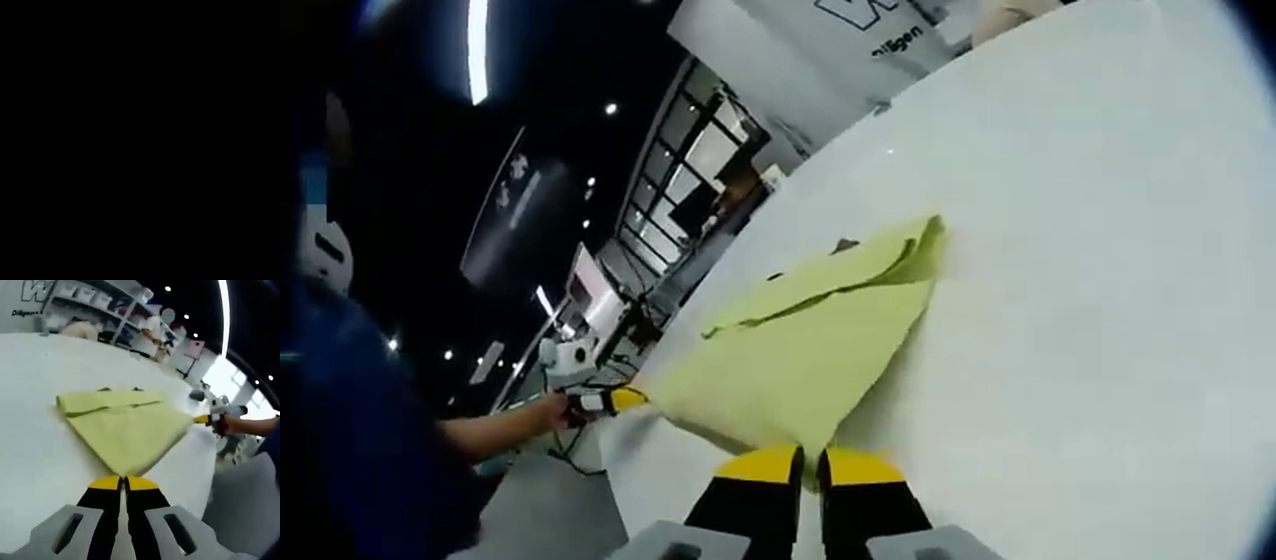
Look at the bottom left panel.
Give me the depth of the yellow garment located at (123, 428). No need to be exact.
~202 millimetres

Say the depth of point (64, 471). No need to be exact.
~108 millimetres

So how far away from us is point (54, 416) in this picture? No need to be exact.
~161 millimetres

quick q: point (63, 428) farther from cam than point (18, 428)?
Yes

What distance is point (198, 488) from the camera at? No need to be exact.
~211 millimetres

Measure the straight-line distance from the yellow garment located at (123, 428) to point (26, 421). No need to be exact.
~149 millimetres

Need depth of point (26, 421) from the camera. No need to be exact.
~119 millimetres

